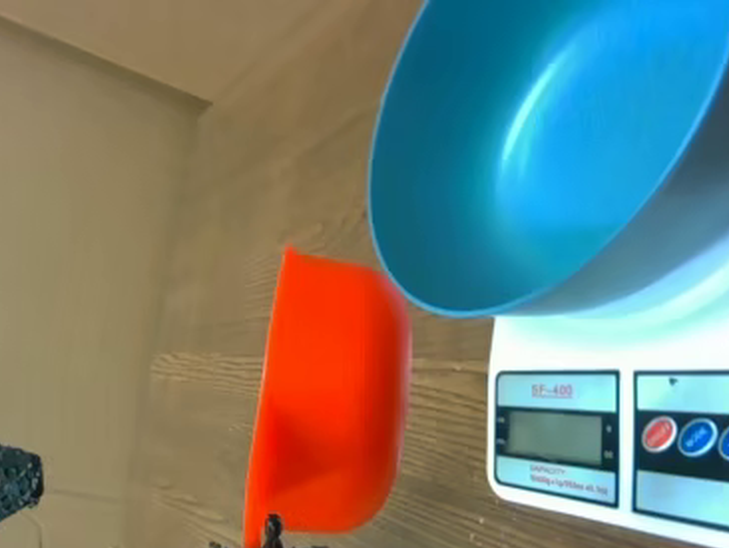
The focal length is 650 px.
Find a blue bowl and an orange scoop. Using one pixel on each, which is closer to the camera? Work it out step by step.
Blue bowl: pixel (548, 100), depth ≈ 29.6 cm
Orange scoop: pixel (337, 361), depth ≈ 12.0 cm
Depths: 12.0 < 29.6
Answer: orange scoop
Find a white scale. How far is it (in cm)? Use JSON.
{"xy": [690, 399], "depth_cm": 23.6}
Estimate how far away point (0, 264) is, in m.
0.897
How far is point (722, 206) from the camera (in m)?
0.198
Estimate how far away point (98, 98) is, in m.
0.933
